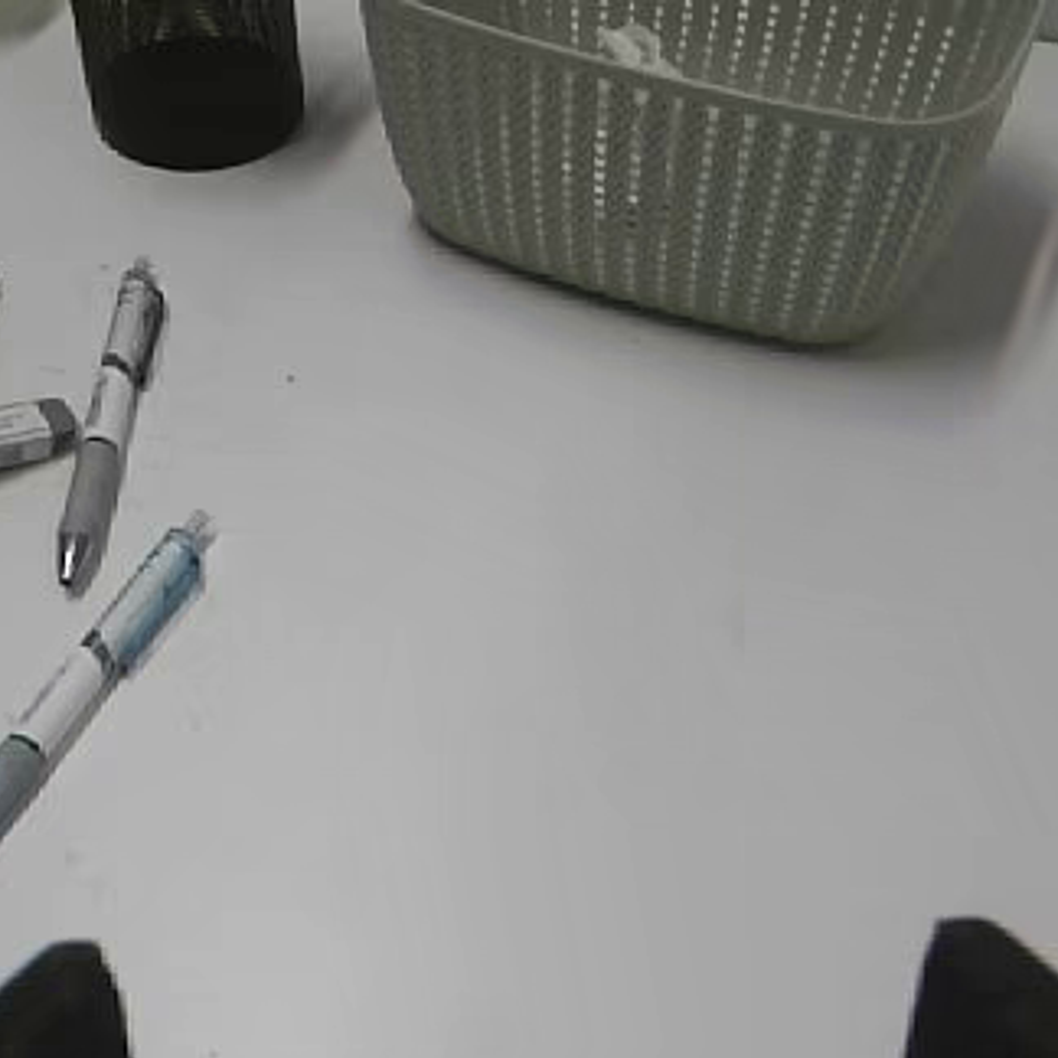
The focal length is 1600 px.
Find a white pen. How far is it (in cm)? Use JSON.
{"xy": [138, 308], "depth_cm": 50.7}
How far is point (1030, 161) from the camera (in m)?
0.589
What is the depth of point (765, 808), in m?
0.402
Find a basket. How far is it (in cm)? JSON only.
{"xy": [749, 164], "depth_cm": 46.3}
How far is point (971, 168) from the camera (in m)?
0.472
